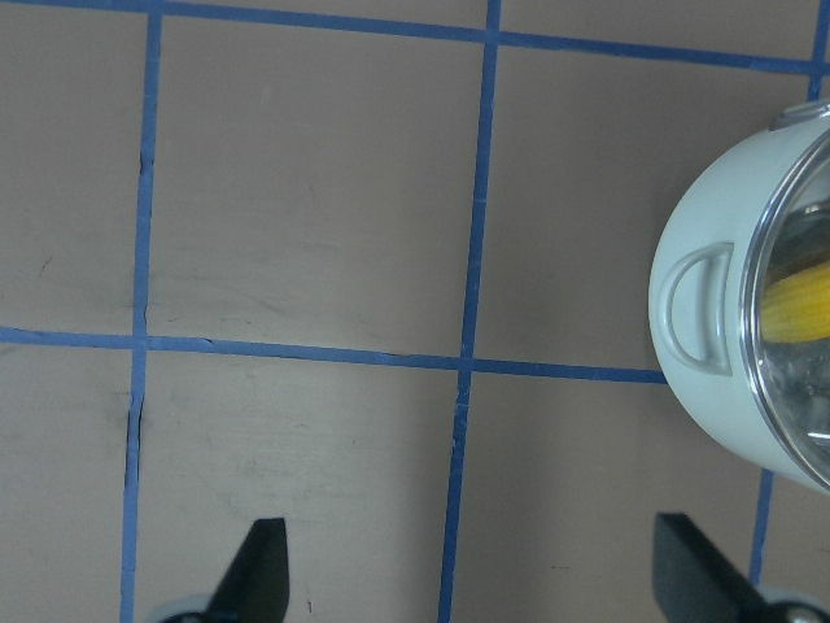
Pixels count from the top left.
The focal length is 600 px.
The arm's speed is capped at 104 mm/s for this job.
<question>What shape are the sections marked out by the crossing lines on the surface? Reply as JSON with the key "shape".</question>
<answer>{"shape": "rectangle"}</answer>
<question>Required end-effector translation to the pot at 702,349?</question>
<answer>right 15.0 cm, up 1.7 cm, forward 18.5 cm</answer>
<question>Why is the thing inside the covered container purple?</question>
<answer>It's yellow, not purple.</answer>
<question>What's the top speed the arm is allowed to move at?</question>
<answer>104 mm/s</answer>
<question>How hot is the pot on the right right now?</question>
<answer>I can't tell its temperature from a photo.</answer>
